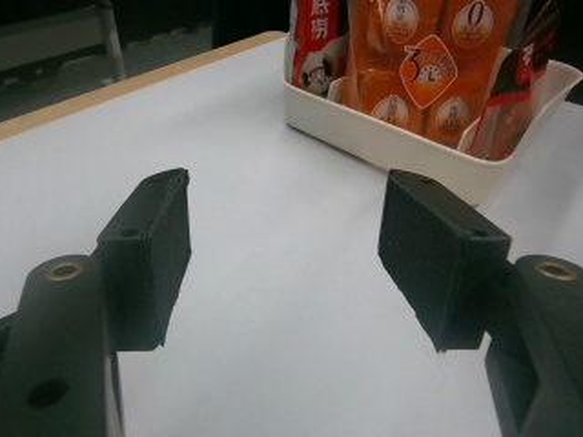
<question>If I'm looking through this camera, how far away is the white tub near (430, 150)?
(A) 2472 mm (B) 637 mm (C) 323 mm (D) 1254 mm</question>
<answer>(C) 323 mm</answer>
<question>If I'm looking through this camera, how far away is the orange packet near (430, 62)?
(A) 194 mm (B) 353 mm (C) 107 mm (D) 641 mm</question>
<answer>(B) 353 mm</answer>
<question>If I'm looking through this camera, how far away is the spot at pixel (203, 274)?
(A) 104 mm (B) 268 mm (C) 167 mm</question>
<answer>(B) 268 mm</answer>
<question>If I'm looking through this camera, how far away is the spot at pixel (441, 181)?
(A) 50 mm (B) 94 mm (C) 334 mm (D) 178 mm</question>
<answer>(C) 334 mm</answer>
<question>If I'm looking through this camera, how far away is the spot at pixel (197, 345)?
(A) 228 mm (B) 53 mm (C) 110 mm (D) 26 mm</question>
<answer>(A) 228 mm</answer>
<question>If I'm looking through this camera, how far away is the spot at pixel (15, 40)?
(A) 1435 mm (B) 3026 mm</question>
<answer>(A) 1435 mm</answer>
